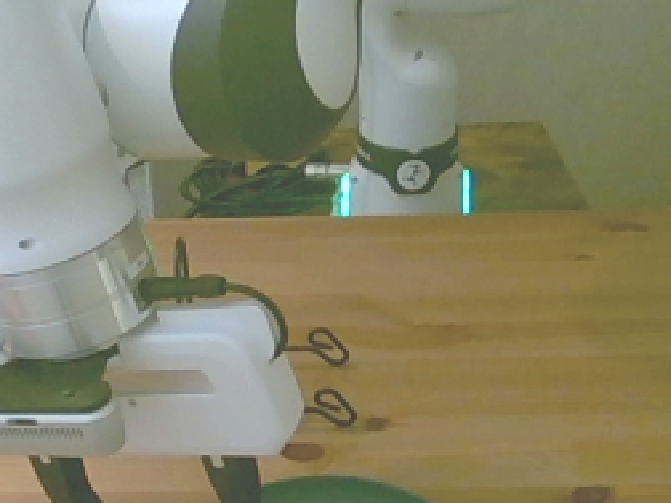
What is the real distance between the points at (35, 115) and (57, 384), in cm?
15.7
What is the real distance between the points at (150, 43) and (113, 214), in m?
0.08
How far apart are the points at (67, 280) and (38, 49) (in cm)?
10.3
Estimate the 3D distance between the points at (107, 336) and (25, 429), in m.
0.11
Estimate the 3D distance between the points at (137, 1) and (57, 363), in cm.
17.7
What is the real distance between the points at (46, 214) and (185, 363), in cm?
9.7
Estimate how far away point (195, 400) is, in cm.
50.8
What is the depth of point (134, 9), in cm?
48.5
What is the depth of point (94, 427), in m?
0.54
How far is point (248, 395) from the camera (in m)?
0.49
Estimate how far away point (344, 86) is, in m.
0.48
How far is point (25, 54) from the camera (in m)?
0.44
